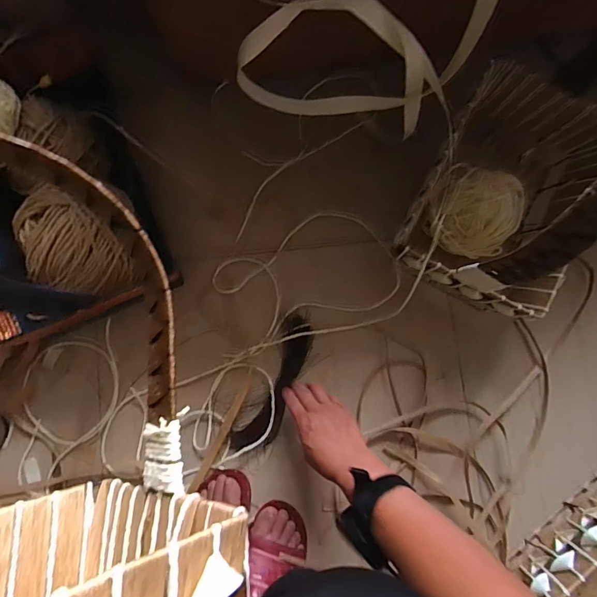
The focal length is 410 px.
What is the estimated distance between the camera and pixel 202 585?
0.708 feet

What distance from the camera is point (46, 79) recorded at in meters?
0.66

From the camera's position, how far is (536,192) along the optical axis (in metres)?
0.75

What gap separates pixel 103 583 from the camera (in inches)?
7.28

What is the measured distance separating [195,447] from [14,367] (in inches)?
12.46

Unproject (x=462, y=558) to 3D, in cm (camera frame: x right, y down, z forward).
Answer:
(14.0, 22.3, 35.5)

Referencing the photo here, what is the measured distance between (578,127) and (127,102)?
29.87 inches

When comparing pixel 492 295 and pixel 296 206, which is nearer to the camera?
pixel 492 295

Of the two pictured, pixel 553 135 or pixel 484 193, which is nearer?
pixel 484 193

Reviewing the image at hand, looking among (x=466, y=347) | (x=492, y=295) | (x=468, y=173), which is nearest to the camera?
(x=492, y=295)

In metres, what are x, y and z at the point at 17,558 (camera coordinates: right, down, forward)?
(-0.224, 0.208, 0.331)

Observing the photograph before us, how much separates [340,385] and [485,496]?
0.30 metres

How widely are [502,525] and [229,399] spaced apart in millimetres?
489

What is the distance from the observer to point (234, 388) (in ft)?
2.18

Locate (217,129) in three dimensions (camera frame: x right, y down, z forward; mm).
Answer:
(-150, -312, 767)

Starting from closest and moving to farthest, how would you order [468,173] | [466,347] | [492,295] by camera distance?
[492,295], [468,173], [466,347]

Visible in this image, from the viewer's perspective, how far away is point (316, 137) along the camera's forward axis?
2.554ft

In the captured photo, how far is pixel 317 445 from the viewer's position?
0.53m

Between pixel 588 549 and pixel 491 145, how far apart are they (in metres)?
0.66

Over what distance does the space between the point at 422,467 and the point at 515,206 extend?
438mm

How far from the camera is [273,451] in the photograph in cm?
67.7

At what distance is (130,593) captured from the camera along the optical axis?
0.633 ft

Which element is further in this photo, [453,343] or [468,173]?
[453,343]
